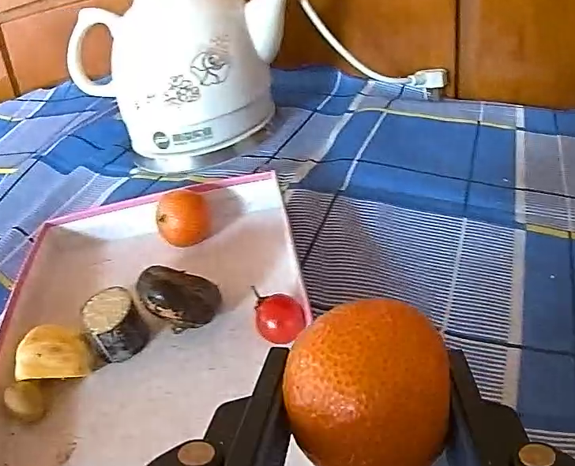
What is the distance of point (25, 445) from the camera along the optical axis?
21.9 centimetres

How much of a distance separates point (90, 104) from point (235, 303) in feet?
1.58

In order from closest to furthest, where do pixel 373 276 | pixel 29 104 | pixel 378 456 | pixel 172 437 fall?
pixel 378 456
pixel 172 437
pixel 373 276
pixel 29 104

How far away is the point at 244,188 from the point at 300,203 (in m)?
0.04

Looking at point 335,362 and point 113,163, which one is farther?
point 113,163

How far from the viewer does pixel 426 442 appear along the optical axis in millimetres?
82

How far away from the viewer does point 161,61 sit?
37.8 cm

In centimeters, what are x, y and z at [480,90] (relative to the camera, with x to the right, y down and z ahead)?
(21.1, -16.1, 49.4)

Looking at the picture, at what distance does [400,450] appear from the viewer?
81 mm

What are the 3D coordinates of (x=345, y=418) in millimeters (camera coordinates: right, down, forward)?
(10, 33, 82)

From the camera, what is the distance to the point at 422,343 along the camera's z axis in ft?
0.30

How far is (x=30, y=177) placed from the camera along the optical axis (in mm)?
450

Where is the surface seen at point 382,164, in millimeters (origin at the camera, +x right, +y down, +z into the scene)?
(76, -56, 384)

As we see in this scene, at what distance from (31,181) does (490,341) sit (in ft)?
1.44

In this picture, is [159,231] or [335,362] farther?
[159,231]

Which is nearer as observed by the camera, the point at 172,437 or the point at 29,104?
the point at 172,437

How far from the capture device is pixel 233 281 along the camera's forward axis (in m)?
0.30

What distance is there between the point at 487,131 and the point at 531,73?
0.381 ft

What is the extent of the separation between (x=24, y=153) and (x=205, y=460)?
1.923 ft

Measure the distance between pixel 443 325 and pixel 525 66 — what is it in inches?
13.79

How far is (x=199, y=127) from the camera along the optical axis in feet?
1.35

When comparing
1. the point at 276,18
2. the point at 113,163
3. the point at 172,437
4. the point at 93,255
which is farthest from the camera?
the point at 113,163

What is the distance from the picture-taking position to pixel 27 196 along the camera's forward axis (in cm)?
42.9
